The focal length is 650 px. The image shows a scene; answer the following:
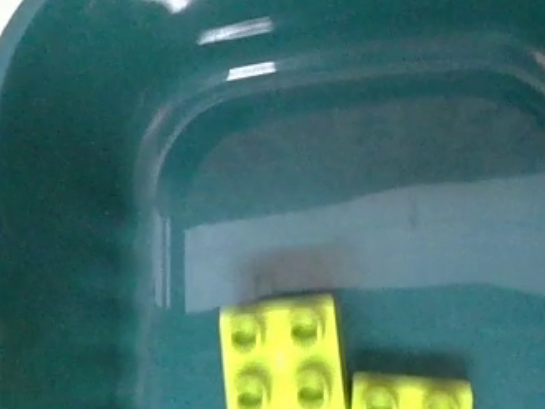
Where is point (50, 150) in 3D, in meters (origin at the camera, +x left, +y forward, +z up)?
(0.054, 0.158, 0.013)

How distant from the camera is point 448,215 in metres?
0.187

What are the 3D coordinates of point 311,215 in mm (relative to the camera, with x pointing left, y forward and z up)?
(-12, 194, -3)

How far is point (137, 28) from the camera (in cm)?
17.0

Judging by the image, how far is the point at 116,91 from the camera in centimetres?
17.5

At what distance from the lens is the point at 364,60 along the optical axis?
19.6cm

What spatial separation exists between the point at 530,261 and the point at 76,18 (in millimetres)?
135

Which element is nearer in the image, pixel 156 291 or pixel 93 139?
pixel 93 139

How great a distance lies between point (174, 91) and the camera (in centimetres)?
19.2

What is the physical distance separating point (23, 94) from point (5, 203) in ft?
0.087

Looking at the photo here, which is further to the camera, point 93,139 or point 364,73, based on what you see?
point 364,73

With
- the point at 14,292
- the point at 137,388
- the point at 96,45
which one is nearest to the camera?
the point at 14,292

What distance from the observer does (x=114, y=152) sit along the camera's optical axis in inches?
7.19

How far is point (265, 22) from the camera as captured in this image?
0.185m

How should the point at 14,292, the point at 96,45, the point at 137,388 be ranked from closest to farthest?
1. the point at 14,292
2. the point at 96,45
3. the point at 137,388

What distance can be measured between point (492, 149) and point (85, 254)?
0.118 m

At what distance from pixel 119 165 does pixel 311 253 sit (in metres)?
0.061

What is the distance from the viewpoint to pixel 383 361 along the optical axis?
0.598ft

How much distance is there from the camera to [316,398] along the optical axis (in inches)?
6.59

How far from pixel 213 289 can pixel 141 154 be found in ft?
0.151

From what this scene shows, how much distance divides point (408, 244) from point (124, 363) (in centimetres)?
8.9

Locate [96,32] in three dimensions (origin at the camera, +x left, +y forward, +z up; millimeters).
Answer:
(44, 162, 42)

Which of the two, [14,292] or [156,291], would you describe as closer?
[14,292]
